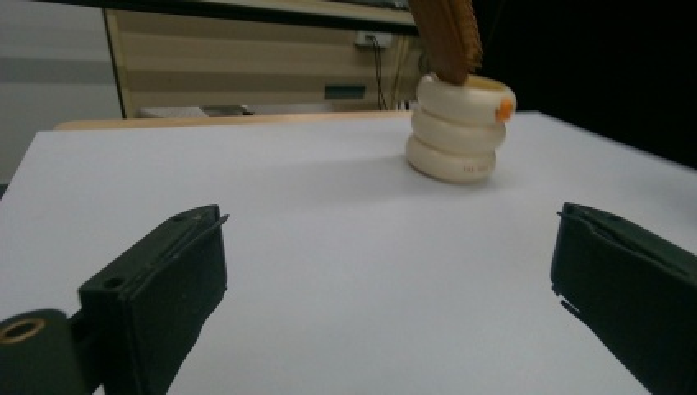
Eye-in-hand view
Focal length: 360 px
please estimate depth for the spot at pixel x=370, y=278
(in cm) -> ~24.0 cm
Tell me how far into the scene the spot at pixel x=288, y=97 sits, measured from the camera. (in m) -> ~1.591 m
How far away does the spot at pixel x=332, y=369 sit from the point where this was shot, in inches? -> ~7.0 in
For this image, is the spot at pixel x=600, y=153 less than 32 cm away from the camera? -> No
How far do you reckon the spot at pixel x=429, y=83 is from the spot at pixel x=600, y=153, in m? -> ~0.365 m
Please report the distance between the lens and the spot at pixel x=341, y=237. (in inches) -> ~10.9 in
